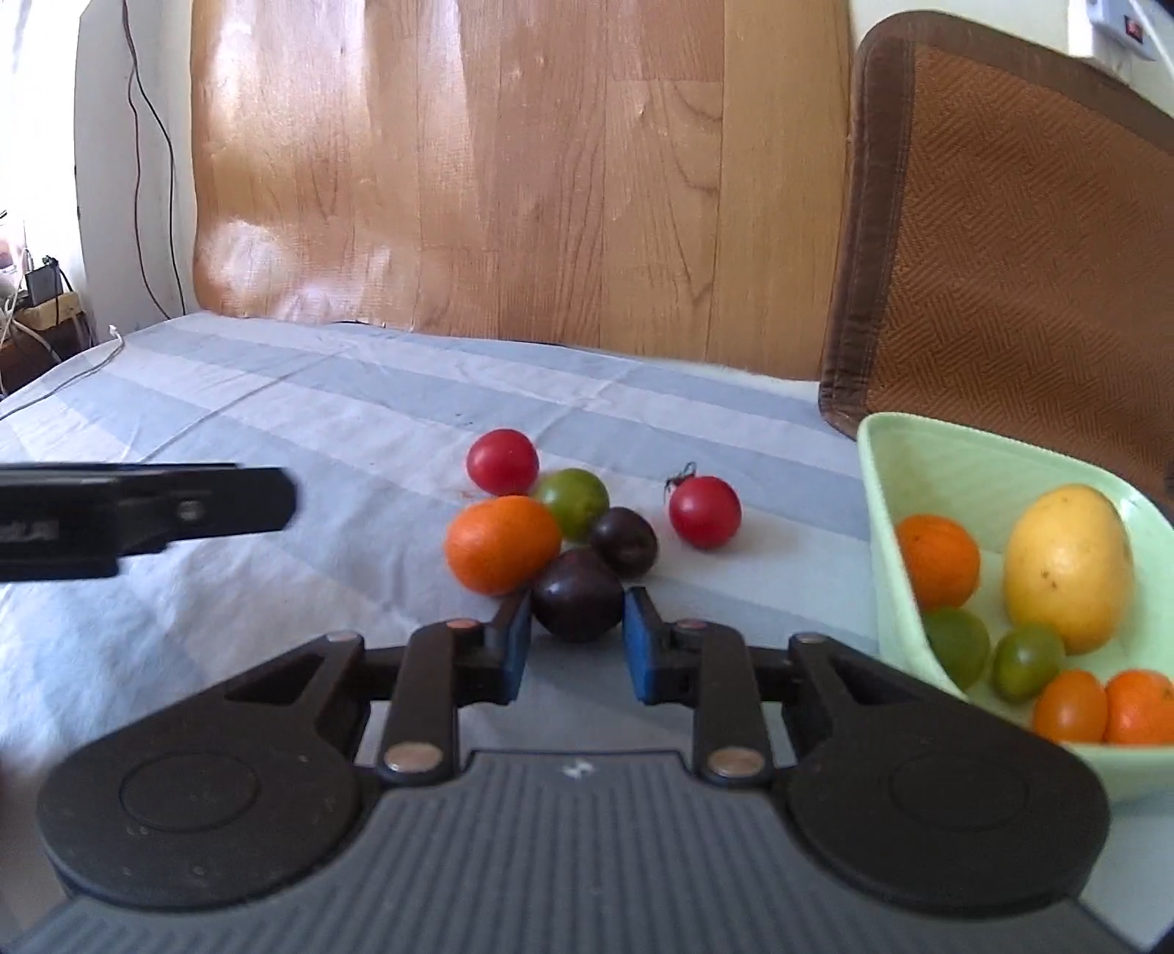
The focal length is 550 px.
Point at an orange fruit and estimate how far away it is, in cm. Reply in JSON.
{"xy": [499, 541], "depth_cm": 17.1}
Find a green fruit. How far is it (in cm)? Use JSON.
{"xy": [960, 641], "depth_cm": 12.8}
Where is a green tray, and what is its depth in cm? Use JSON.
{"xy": [976, 478], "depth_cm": 19.7}
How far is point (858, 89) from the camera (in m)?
0.252
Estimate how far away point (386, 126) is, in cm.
41.6
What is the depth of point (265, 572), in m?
0.188
